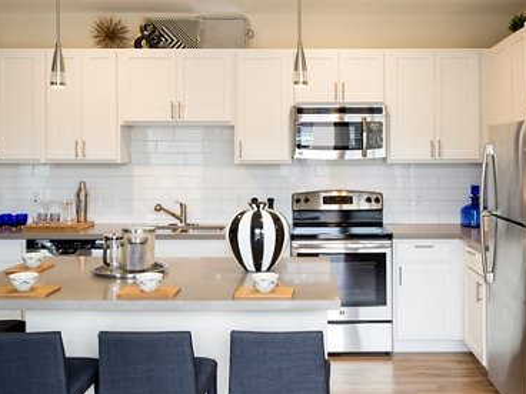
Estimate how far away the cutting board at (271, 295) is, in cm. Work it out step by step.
Opposite edges: (234, 292), (294, 292)
True span ≈ 23.6 cm
Apparent span = 294 - 234 = 60 px
Focal length ≈ 940 px
Distance = focal length × true span / apparent span = 940 × 23.6 / 60 = 369.7 cm
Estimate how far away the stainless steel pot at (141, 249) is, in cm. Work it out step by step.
Opposite edges: (138, 226), (138, 272)
True span ≈ 21.2 cm
Apparent span = 272 - 226 = 46 px
Distance = focal length × true span / apparent span = 940 × 21.2 / 46 = 433.2 cm
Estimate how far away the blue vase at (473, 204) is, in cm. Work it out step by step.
Opposite edges: (471, 184), (471, 228)
True span ≈ 33.8 cm
Apparent span = 228 - 184 = 44 px
Distance = focal length × true span / apparent span = 940 × 33.8 / 44 = 722.1 cm
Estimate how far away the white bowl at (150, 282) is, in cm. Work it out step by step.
Opposite edges: (134, 279), (162, 279)
True span ≈ 10.8 cm
Apparent span = 162 - 134 = 28 px
Distance = focal length × true span / apparent span = 940 × 10.8 / 28 = 362.6 cm
